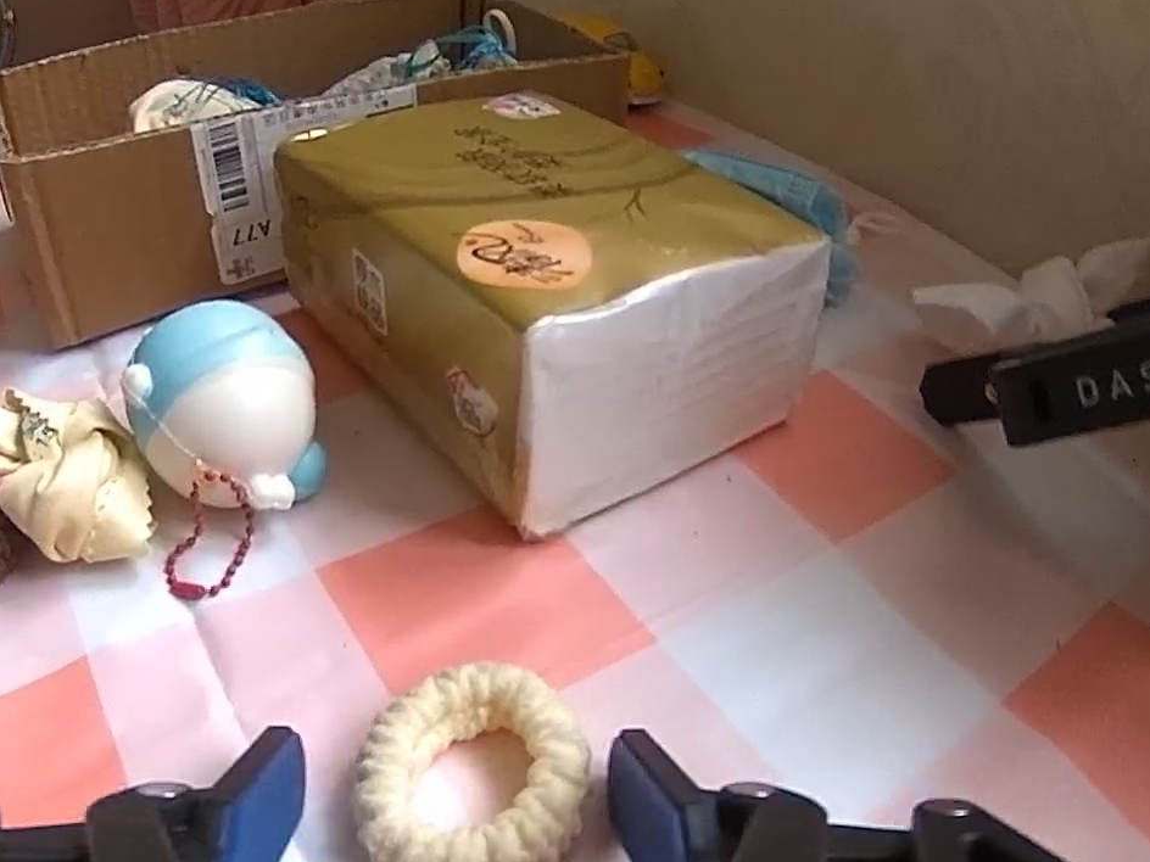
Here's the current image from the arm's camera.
Input: Suppose two grippers wait at opposite side edges of the image. Which one, left or right, has the longer reach to the cardboard box seen at <124, 214>?
Output: right
Input: Would a leftward swipe starting at the blue-white round toy, as seen by the camera, head toward the gold tissue pack?
Output: no
Input: After mirroring the image left-to-right, would the gold tissue pack sit to the right or left of the blue-white round toy?
Output: left
Input: Which would take more copies to span the length of a table: the blue-white round toy or the gold tissue pack?
Output: the blue-white round toy
Input: To hide the part of the yellow knotted cloth seen at <39, 476>, which half of the photo should you cover, the right or left?
Output: left
Input: If the image is split into two equal columns numbered 0 and 1 from the left, which holds the yellow knotted cloth seen at <39, 476>, column 0 or column 1?
Output: column 0
